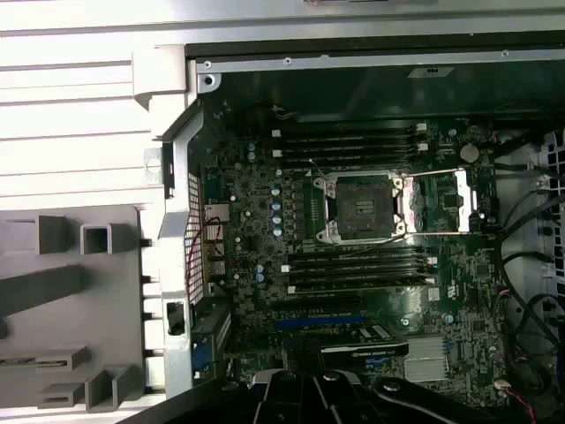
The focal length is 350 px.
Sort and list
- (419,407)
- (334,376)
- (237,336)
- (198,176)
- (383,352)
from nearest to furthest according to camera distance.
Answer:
(419,407), (334,376), (383,352), (198,176), (237,336)

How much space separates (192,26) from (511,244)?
42.7cm

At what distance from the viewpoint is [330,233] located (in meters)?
0.36

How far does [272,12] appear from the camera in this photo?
1.281ft

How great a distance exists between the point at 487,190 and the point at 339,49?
25.0cm

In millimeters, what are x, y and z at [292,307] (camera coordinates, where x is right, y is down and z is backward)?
(12, 94, -358)

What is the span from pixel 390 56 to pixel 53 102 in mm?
361

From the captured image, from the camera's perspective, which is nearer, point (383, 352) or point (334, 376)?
point (334, 376)

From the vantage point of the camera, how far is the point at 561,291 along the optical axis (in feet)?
1.20

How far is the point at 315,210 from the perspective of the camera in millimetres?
361

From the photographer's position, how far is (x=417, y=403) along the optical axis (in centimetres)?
9.2

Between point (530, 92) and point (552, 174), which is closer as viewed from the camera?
point (530, 92)

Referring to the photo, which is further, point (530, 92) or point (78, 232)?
point (78, 232)

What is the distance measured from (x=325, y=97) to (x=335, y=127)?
0.07 meters

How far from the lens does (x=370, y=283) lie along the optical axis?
1.183ft

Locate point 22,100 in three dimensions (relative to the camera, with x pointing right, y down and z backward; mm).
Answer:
(-285, -127, -382)

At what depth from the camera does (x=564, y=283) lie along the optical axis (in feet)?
1.19

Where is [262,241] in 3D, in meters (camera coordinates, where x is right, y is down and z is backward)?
(-0.019, 0.027, -0.360)

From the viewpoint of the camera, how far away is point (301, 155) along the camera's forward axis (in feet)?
1.19

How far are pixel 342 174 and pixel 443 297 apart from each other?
6.52 inches

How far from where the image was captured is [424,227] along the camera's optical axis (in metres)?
0.36

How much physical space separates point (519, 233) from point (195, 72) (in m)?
0.37

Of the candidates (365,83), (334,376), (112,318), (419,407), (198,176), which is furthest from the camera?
(112,318)
